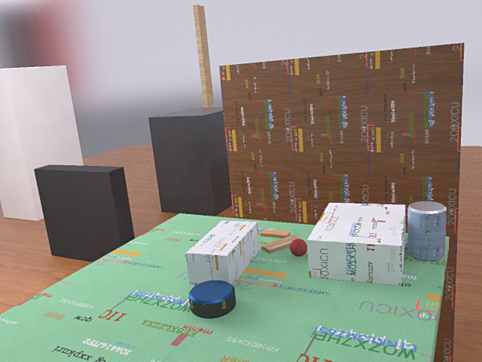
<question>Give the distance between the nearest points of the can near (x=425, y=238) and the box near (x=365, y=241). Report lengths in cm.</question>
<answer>Approx. 0.7 cm.</answer>
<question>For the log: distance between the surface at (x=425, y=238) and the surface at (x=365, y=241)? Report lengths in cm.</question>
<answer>Approx. 15.4 cm.</answer>
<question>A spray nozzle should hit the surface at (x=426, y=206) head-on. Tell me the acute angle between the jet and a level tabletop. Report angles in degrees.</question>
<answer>Approx. 90°.</answer>
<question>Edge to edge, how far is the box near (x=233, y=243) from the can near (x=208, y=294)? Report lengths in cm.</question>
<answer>Approx. 2.9 cm.</answer>
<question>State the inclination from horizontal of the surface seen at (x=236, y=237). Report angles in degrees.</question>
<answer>Approx. 0°.</answer>
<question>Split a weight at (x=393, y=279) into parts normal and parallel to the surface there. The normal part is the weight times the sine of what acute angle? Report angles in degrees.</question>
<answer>Approx. 0°.</answer>
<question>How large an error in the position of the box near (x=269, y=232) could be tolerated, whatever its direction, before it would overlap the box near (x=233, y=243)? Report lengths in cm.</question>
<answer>Approx. 8.0 cm.</answer>
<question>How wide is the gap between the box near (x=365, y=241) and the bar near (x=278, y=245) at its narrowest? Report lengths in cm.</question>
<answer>Approx. 5.6 cm.</answer>
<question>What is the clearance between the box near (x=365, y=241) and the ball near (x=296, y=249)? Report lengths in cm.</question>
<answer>Approx. 2.6 cm.</answer>
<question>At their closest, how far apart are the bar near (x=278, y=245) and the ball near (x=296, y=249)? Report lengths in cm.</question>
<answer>Approx. 3.4 cm.</answer>
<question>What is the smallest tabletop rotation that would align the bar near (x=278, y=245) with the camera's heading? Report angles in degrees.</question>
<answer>Approx. 60°.</answer>
